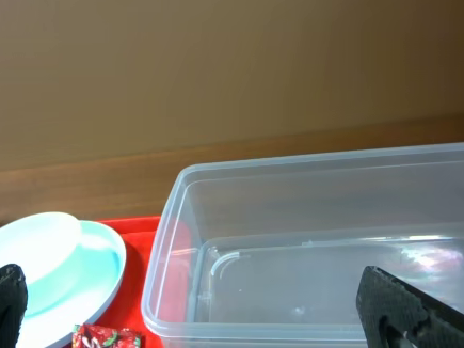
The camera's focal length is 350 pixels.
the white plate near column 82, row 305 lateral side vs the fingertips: left
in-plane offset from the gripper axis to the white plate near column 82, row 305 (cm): 10.4 to the left, 19.4 down
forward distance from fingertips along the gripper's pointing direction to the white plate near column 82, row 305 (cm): 16.5
